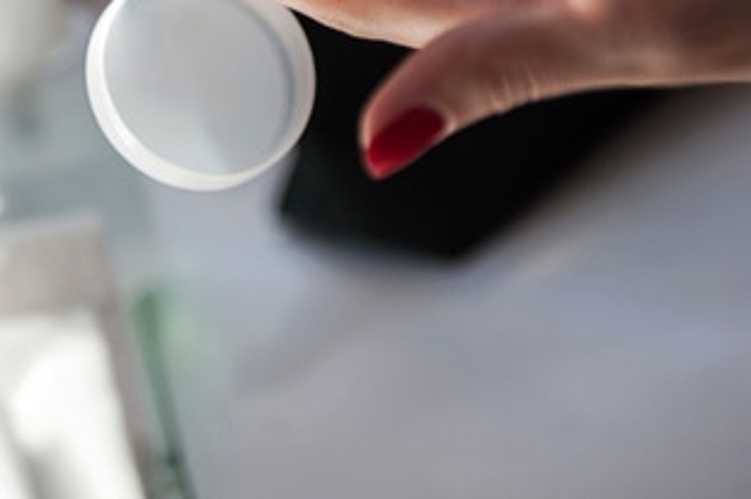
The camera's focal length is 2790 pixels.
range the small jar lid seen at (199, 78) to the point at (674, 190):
0.233 m
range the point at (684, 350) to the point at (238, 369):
0.115 m
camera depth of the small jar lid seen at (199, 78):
0.578 m
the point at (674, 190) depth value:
0.772 m
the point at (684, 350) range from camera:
0.703 m
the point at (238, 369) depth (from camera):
0.723 m
